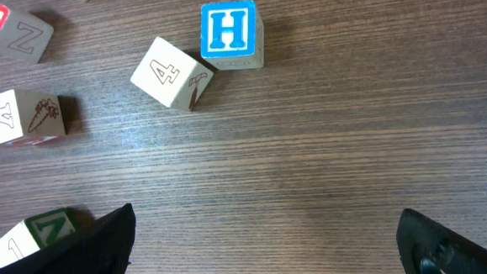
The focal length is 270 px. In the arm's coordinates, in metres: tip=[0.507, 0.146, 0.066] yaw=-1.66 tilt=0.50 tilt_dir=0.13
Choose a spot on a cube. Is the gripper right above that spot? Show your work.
Cube: pixel (232, 23)
Spot straight below the gripper: (281, 185)
Error right in the picture ≈ -0.024 m
Error up in the picture ≈ 0.090 m
Picture right, in the arm's axes = (cos(yaw), sin(yaw)) = (cos(-1.66), sin(-1.66)) = (-0.089, -0.996)
Picture up, in the arm's axes = (-sin(yaw), cos(yaw)) = (0.996, -0.089)
Move = error right × picture right + error up × picture up = -0.024 × (-0.089, -0.996) + 0.090 × (0.996, -0.089) = (0.092, 0.016) m
Goal = tip + move = (0.507, 0.146) + (0.092, 0.016) = (0.599, 0.162) m
Length of the move = √(0.092² + 0.016²) = 0.093 m
Lined up (within 0.02 m)? 0.093 ≥ 0.02, so no
